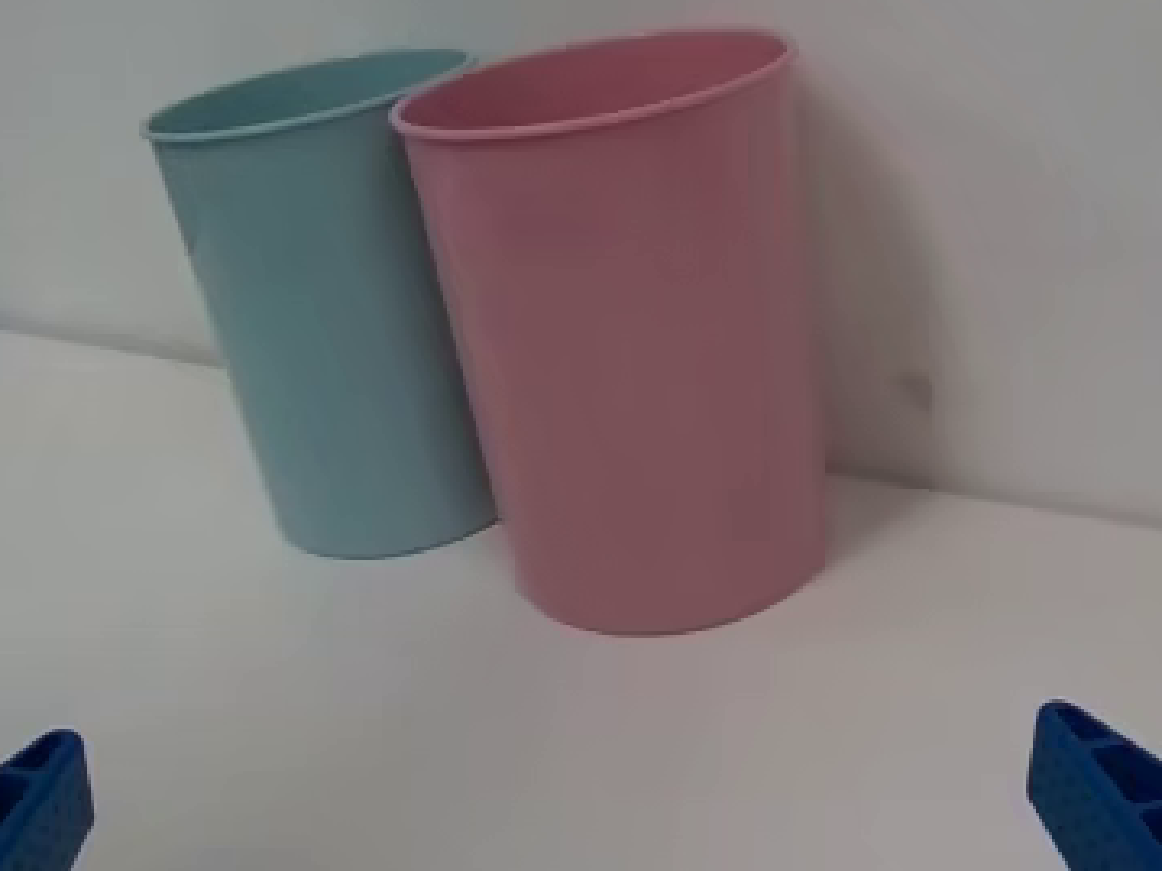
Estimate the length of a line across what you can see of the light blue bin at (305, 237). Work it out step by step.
Actual span ≈ 26.1 cm
Edge pixels: (304, 65), (332, 554)
Apparent span = sqrt((332 - 304)^2 + (554 - 65)^2) = 490 px
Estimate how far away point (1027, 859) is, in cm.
39.9
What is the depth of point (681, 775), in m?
0.463
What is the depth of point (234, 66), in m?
0.795
